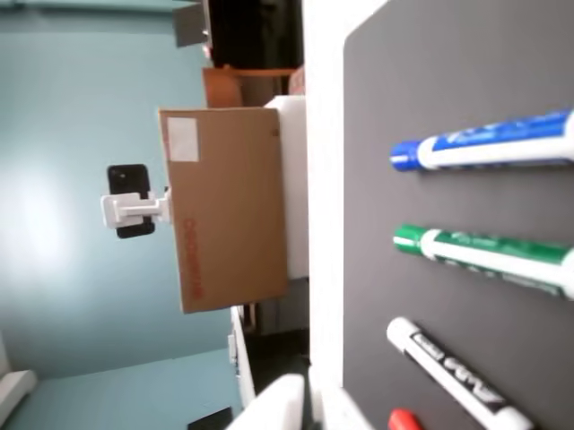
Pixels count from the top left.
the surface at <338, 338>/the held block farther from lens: No held block in this image.
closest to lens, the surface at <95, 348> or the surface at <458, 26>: The surface at <458, 26>.
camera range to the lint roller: No lint roller visible.
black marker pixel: <453, 373>
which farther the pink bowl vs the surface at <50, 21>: No pink bowl in this image.
